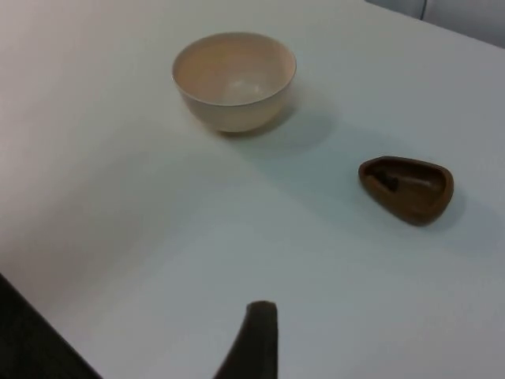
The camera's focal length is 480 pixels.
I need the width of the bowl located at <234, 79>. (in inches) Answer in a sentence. Width-wise, the bowl located at <234, 79> comes in at 5 in.
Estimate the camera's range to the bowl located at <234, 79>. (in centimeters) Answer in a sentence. Along the camera's viewing axis, the bowl located at <234, 79> is 63 cm out.
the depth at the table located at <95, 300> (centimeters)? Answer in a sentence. The table located at <95, 300> has a depth from the camera of 44 cm.
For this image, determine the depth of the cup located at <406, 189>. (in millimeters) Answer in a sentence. Seen from the camera, the cup located at <406, 189> lies at a depth of 509 mm.
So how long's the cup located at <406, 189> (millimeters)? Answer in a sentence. In real life, the cup located at <406, 189> is about 95 mm long.
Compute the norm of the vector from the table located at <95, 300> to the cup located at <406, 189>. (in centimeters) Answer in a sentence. The direct distance between the table located at <95, 300> and the cup located at <406, 189> works out to 33 cm.
